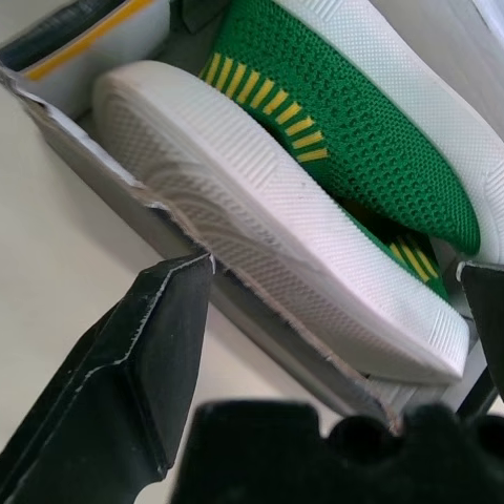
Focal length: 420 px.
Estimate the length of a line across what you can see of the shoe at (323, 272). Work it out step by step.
Physical size ~ 11.9 cm
Edges: (113, 71), (438, 382)
Size in pixels = sqrt((438 - 113)**2 + (382 - 71)**2) = 450 px
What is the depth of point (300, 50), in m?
0.117
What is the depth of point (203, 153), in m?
0.100
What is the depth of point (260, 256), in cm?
11.0
